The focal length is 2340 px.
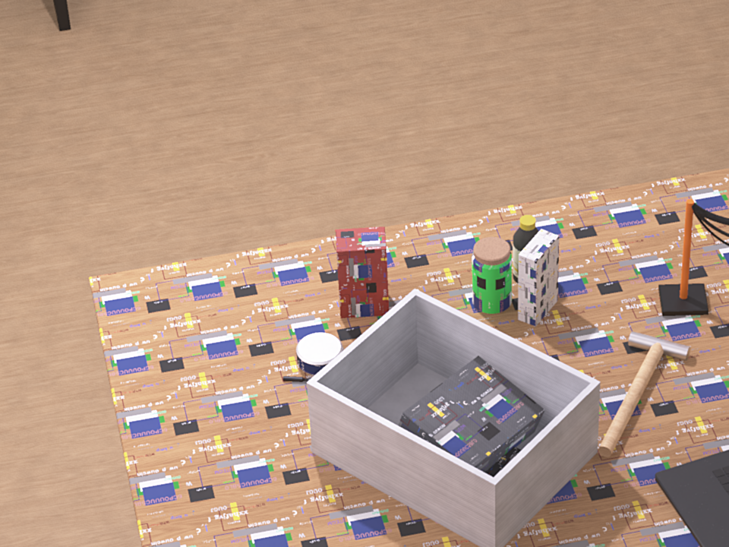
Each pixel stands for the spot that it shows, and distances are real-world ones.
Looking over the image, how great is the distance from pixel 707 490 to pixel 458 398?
453 mm

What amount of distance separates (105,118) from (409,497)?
2394 mm

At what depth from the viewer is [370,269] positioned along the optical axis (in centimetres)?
429.5

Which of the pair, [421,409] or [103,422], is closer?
[421,409]

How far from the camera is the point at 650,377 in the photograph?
13.787 feet

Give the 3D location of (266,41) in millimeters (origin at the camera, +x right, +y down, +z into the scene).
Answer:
(-267, -630, 6356)

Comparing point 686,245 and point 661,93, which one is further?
point 661,93

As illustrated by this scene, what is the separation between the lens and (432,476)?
12.824ft

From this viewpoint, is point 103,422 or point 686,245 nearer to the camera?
point 686,245

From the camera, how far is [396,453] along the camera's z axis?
155.10 inches

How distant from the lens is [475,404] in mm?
4050

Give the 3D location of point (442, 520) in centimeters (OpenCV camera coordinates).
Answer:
(13.2, 41.8, 396.2)

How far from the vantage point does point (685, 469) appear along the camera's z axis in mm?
4031

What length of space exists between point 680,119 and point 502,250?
1856 mm

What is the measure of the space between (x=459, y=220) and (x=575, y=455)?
71.5 centimetres

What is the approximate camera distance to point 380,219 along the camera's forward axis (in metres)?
5.77

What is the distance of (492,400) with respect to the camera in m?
4.07

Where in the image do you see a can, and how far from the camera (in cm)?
[317, 352], 425.4 cm
